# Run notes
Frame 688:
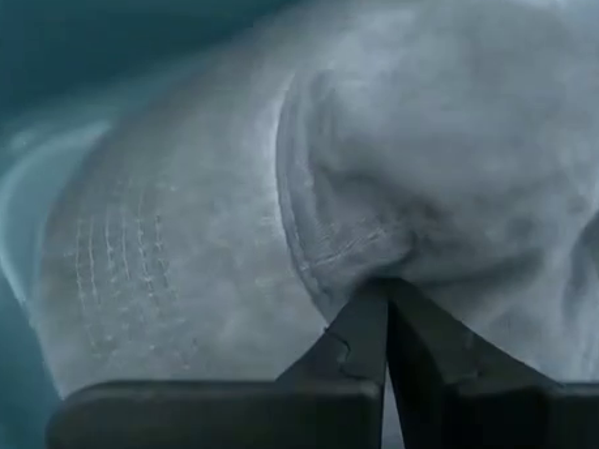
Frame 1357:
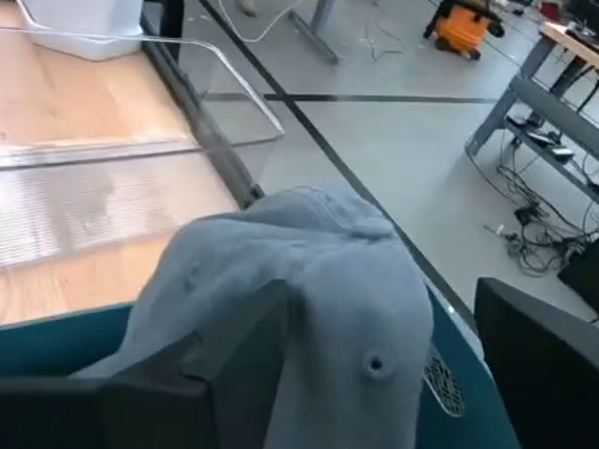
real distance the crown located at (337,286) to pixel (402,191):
1971 millimetres
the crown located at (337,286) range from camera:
105 millimetres
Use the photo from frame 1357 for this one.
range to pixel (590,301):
1729 millimetres
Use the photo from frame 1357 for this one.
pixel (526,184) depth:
2361 millimetres
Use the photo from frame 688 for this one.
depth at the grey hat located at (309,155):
113 millimetres
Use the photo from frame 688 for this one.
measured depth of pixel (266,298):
113 millimetres
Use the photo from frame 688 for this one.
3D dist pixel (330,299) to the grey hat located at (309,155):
38 millimetres
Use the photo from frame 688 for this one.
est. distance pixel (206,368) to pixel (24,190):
96 millimetres
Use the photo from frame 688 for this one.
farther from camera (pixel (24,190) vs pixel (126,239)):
pixel (24,190)
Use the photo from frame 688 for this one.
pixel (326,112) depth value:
112 millimetres
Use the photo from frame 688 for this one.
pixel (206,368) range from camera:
114 millimetres
